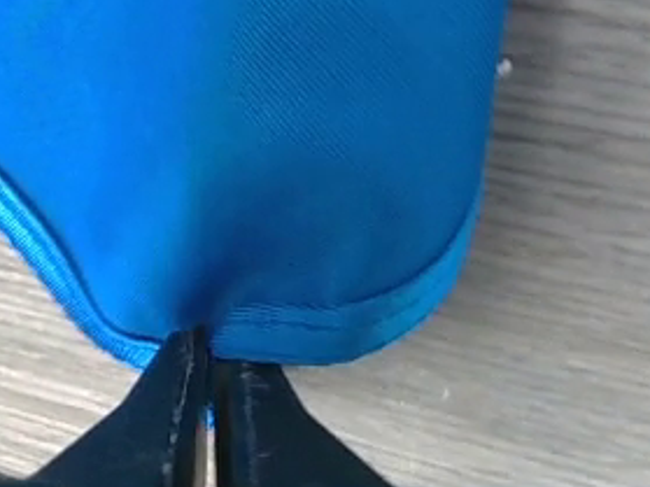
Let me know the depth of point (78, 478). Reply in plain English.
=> From the viewpoint of this photo, point (78, 478) is 8.5 cm away.
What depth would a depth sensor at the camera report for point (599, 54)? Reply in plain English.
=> The estimated depth of point (599, 54) from the camera is 11.2 cm.
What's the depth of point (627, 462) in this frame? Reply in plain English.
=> The camera is separated from point (627, 462) by 14.1 cm.
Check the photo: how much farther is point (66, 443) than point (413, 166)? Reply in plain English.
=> Relative to the camera, point (66, 443) is deeper than point (413, 166) by 5.4 cm.
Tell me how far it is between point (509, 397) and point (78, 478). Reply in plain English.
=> A string stretched from point (509, 397) to point (78, 478) would measure 7.6 cm.
